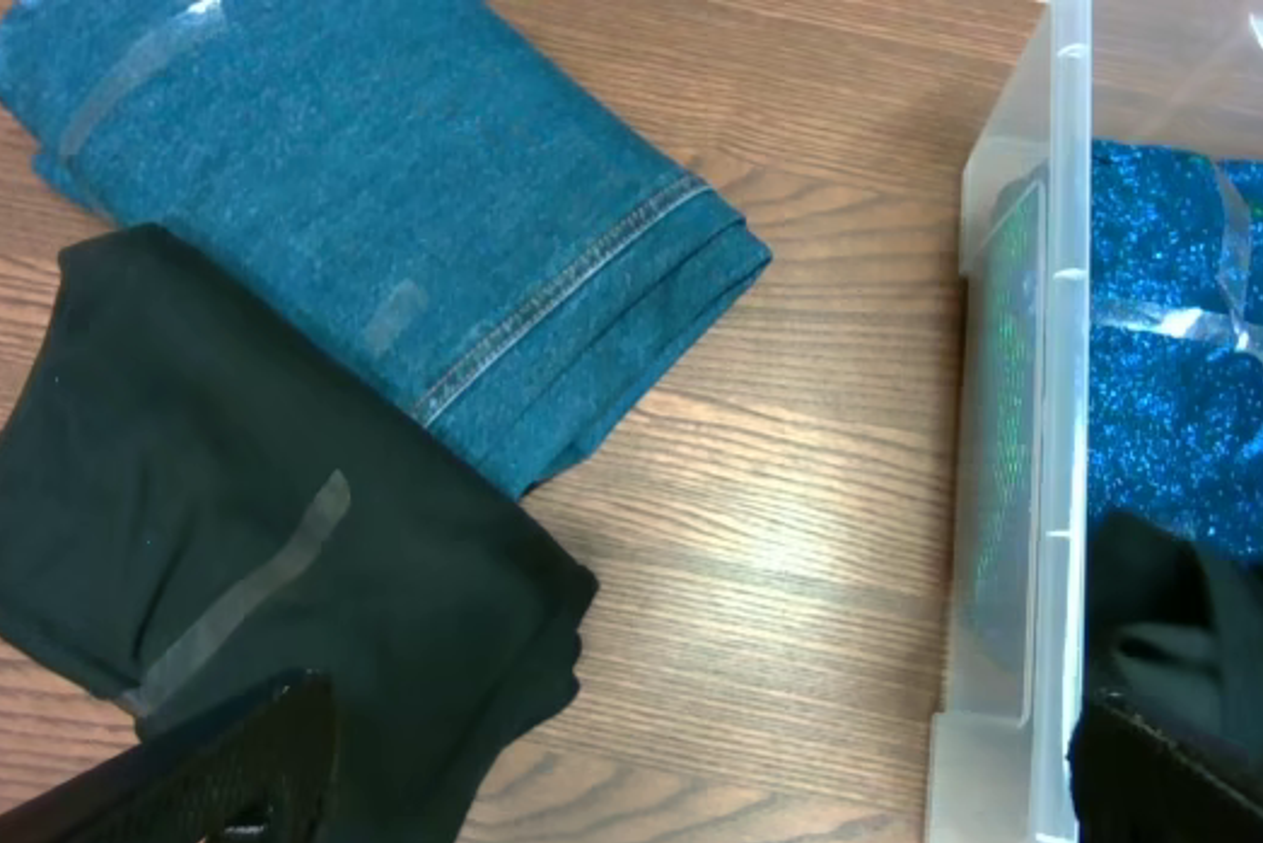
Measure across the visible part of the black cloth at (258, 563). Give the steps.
Actual size ≈ 22.6 cm
Endpoints: (24, 388), (502, 746)
Apparent size = √((502 − 24)² + (746 − 388)²) = 597 px
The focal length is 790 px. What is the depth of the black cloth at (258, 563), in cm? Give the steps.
Depth = focal length × actual size ÷ apparent size = 790 × 22.6 ÷ 597 = 29.9 cm
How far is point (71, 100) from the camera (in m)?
0.310
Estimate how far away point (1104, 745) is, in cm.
8.9
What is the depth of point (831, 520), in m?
0.352
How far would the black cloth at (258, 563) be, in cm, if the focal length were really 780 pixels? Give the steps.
Depth = focal length × actual size ÷ apparent size = 780 × 22.6 ÷ 597 = 29.5 cm
